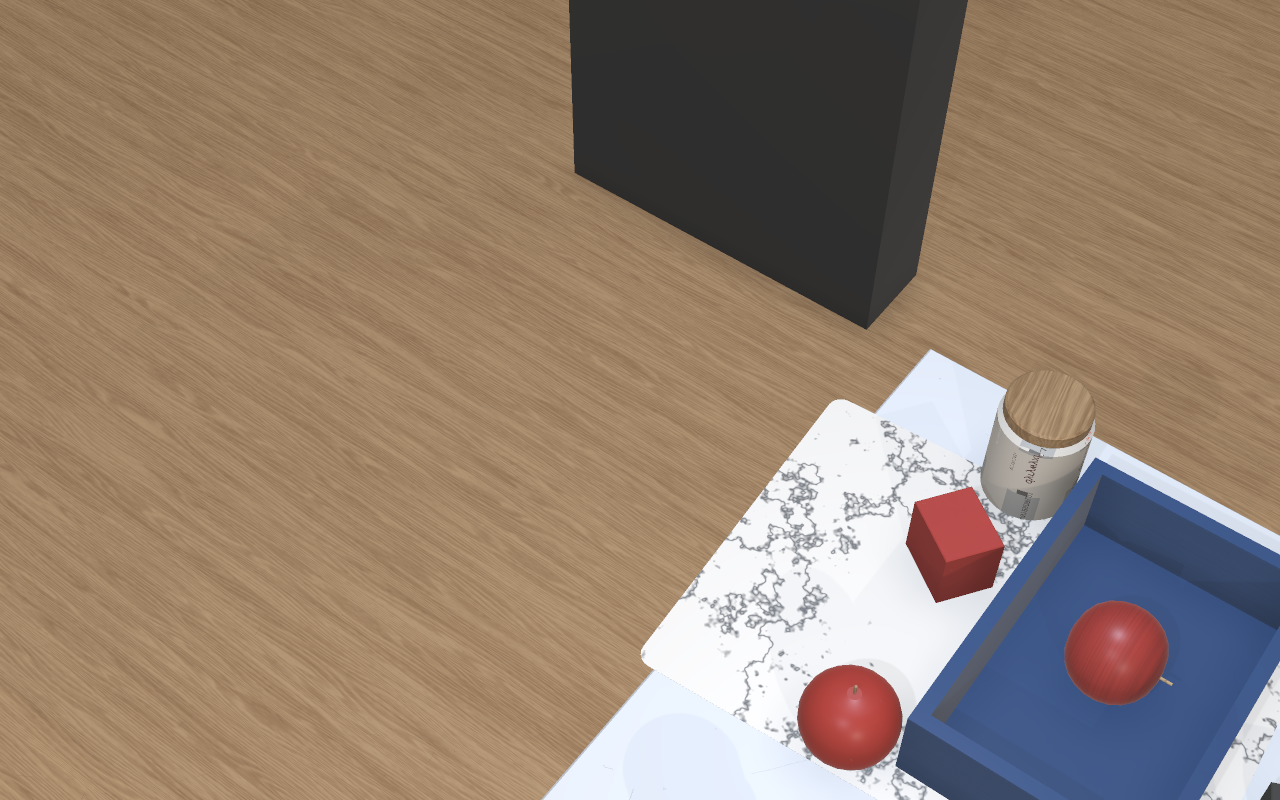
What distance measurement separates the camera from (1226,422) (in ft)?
8.65

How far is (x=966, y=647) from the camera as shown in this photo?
4.265 feet

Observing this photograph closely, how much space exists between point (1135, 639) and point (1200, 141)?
1.95 meters

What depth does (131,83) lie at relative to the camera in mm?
3119

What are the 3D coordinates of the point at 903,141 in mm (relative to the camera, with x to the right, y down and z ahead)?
(377, -369, 2457)

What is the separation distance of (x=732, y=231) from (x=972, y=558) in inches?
58.53

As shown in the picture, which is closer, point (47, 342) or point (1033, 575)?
point (1033, 575)

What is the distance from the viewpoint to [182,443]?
2600 mm

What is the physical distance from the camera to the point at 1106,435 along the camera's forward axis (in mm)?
2619

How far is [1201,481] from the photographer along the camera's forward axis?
2565mm

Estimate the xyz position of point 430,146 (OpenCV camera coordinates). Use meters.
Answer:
(-0.368, -0.445, 3.018)

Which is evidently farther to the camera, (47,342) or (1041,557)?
(47,342)

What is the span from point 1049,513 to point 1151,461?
1210mm

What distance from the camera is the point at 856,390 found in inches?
105.22

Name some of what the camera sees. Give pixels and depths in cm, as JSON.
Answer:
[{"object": "box", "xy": [954, 544], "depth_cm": 137.5}]

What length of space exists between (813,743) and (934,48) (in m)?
1.35

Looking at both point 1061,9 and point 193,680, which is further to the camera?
point 1061,9

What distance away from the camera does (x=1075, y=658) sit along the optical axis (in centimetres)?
131.7
